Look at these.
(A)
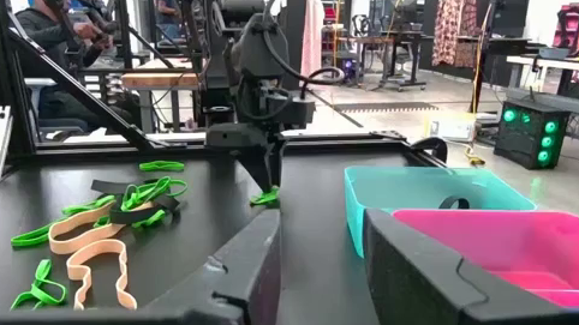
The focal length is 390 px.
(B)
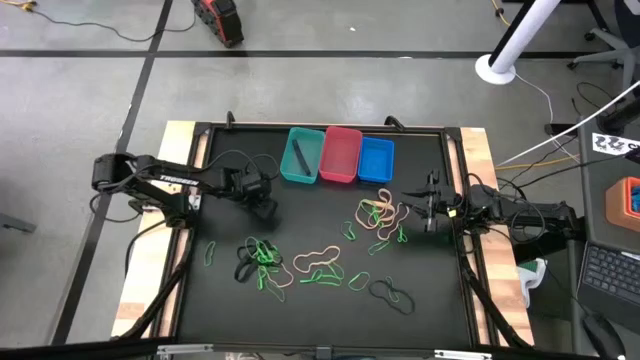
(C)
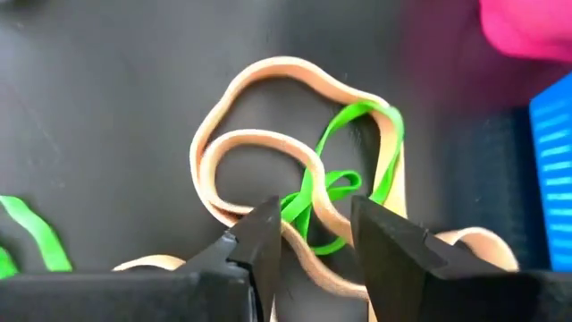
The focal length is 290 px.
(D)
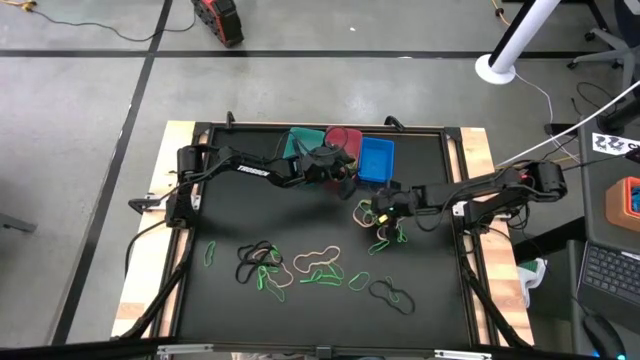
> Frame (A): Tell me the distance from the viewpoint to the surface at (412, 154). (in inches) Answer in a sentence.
It's roughly 30 inches from the lens.
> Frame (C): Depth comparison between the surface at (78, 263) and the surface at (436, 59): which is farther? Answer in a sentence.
The surface at (436, 59) is more distant.
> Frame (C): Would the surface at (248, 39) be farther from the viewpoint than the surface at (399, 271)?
Yep.
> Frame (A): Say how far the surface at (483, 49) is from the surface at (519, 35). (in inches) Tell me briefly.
Around 15 inches.
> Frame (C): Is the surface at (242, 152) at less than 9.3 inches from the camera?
Yep.
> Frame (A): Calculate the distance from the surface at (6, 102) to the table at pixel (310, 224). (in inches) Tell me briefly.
About 21 inches apart.
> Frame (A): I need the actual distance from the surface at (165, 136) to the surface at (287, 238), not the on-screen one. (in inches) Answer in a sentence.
That's roughly 17 inches.
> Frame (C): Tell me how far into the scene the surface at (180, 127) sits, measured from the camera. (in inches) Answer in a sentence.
The depth is 5 inches.
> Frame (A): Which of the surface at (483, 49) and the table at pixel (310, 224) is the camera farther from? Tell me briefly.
The surface at (483, 49), I'd say.
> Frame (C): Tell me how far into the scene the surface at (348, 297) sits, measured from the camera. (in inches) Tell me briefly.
5 inches from the camera.
